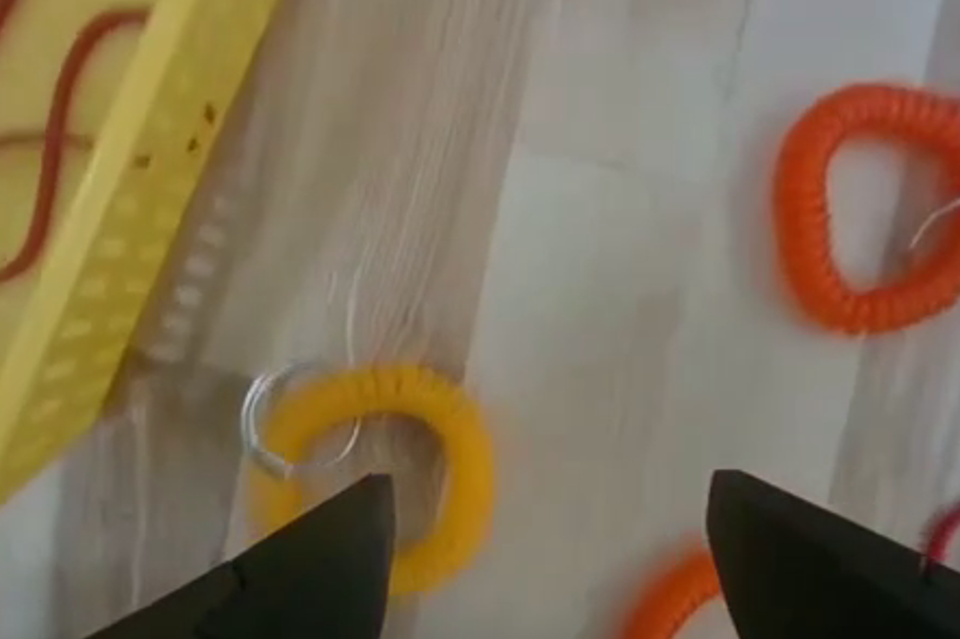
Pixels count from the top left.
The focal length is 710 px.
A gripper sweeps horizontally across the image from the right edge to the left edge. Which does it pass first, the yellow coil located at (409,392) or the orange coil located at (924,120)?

The orange coil

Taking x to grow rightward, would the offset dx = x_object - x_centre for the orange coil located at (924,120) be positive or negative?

Positive

